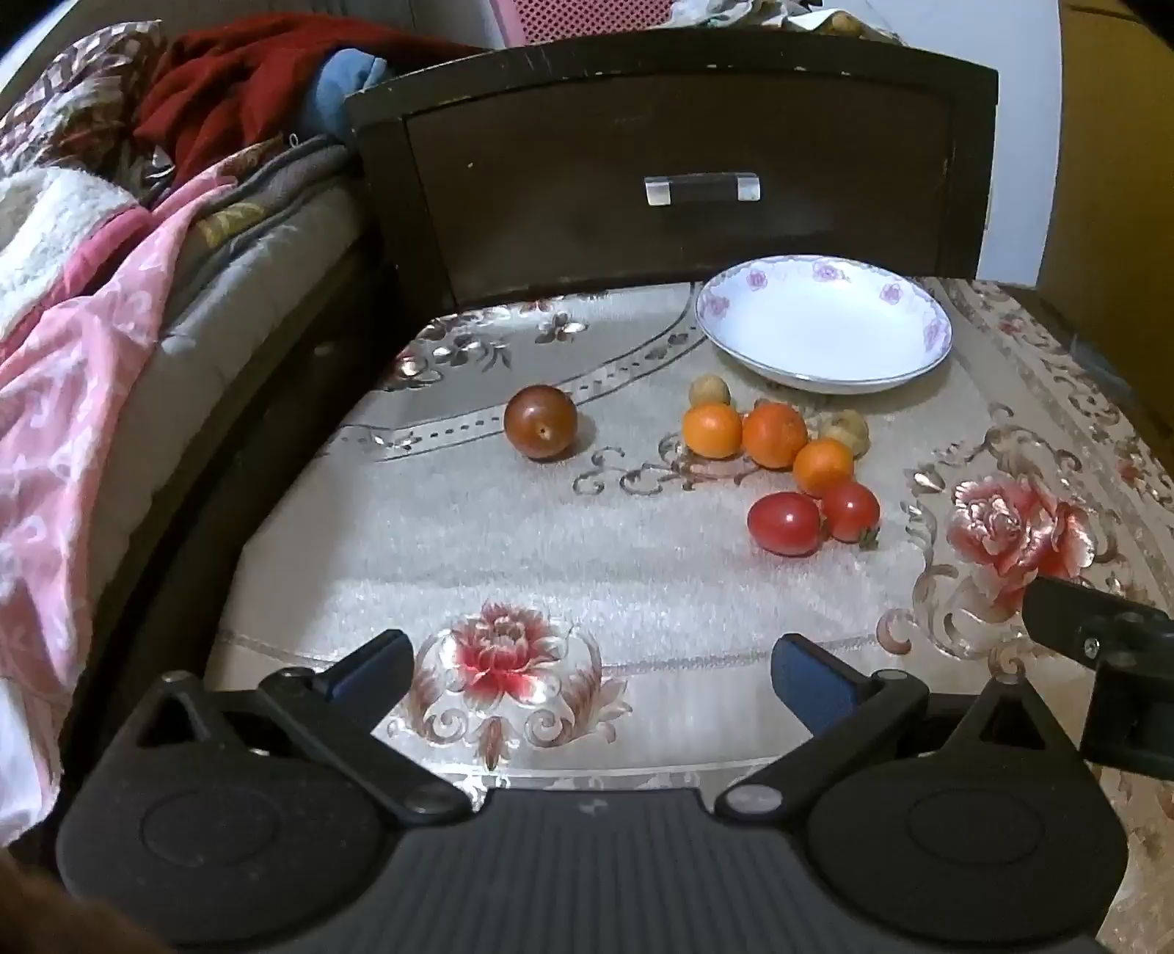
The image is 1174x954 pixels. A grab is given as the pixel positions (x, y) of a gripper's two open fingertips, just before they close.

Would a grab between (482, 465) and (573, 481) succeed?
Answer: No

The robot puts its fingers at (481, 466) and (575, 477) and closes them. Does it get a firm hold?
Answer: No

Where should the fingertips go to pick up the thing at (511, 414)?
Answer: [[495, 456], [599, 425]]

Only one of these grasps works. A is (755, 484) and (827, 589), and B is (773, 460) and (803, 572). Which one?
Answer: A

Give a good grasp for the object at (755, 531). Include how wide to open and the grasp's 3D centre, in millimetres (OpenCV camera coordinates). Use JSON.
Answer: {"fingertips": [[740, 552], [865, 470]], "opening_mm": 88, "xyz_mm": [107, -1, 254]}

